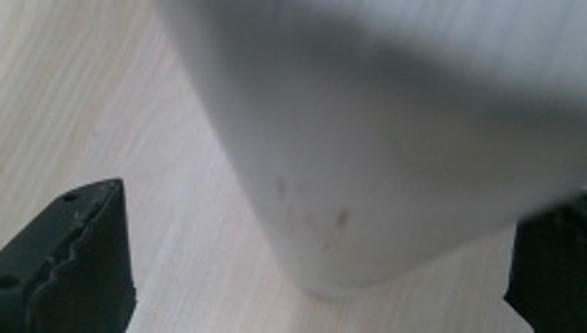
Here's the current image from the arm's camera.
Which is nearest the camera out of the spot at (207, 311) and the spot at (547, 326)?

the spot at (547, 326)

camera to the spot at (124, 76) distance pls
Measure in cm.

approx. 25.6 cm

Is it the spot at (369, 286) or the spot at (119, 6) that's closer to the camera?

the spot at (369, 286)

